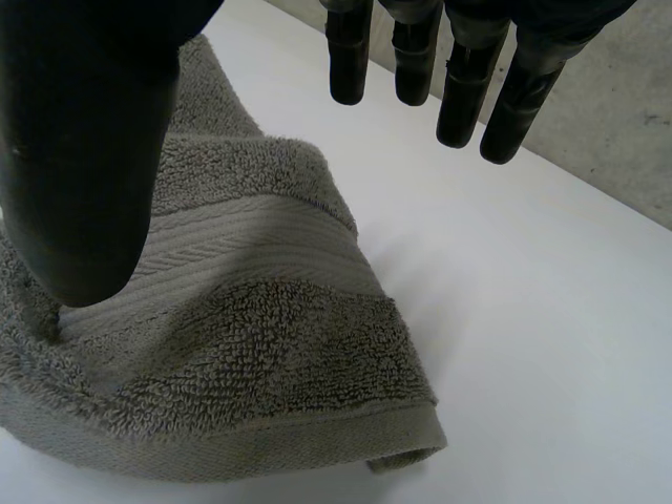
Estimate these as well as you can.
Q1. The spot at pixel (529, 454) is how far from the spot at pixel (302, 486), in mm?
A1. 139

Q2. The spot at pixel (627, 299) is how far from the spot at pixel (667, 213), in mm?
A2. 266

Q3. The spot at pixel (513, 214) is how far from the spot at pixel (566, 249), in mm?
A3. 62

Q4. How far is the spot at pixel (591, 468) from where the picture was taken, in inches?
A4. 9.6

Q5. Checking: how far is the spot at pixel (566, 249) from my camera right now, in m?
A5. 0.420

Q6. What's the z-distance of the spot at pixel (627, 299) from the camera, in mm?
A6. 385

